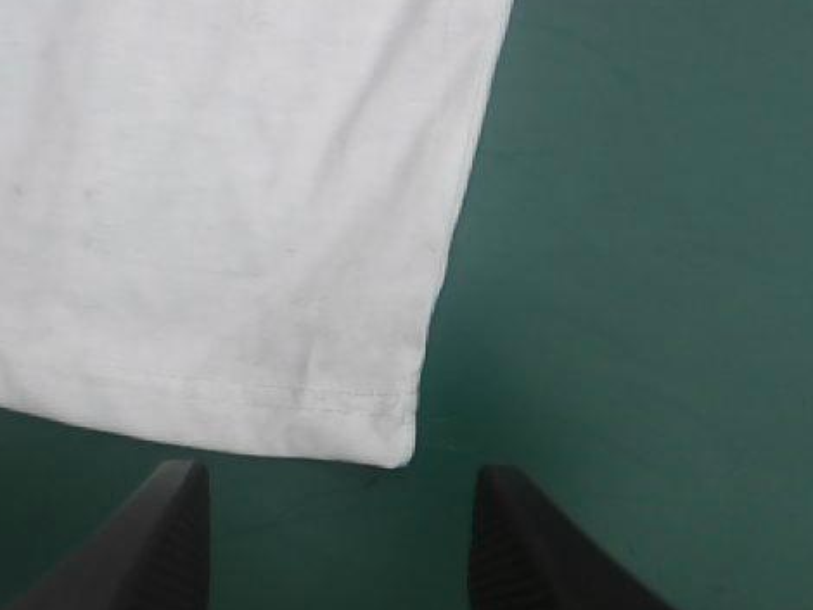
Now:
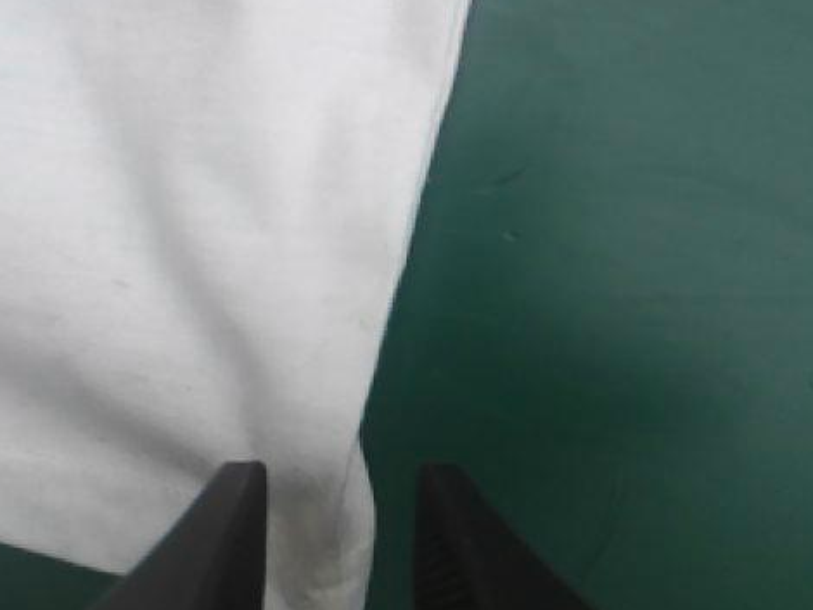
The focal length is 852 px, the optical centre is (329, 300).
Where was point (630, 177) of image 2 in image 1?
[523, 415]
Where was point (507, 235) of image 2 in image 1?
[455, 444]
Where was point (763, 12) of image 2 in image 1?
[592, 332]
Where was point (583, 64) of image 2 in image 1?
[497, 352]
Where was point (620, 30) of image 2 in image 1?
[516, 335]
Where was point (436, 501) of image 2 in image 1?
on the gripper
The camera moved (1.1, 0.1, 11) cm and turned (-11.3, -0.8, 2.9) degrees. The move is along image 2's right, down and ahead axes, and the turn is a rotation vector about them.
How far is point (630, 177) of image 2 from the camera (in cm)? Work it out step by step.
Same point in image 1: (523, 415)
Lens distortion: small
Corrected for the turn = (523, 415) rotated by (11.3, 0.8, -2.9) degrees = (536, 236)
Disparity in x = 536 - 630 = -94 px
Pixels from centre = 536 - 329 = 207 px
Depth = (focal length * move right - pixels from centre * move ahead) / disparity = (852 * 1.1 - 207 * 11) / (-94) = (937.2 - 2277) / (-94) = -1339.8 / (-94) = 14.3 cm
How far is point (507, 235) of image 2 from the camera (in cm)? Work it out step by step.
Same point in image 1: (455, 444)
Lens distortion: small
Corrected for the turn = (455, 444) rotated by (11.3, 0.8, -2.9) degrees = (468, 268)
Disparity in x = 468 - 507 = -39 px
Pixels from centre = 468 - 329 = 139 px
Depth = (focal length * move right - pixels from centre * move ahead) / disparity = (852 * 1.1 - 139 * 11) / (-39) = (937.2 - 1529) / (-39) = -591.8 / (-39) = 15.2 cm
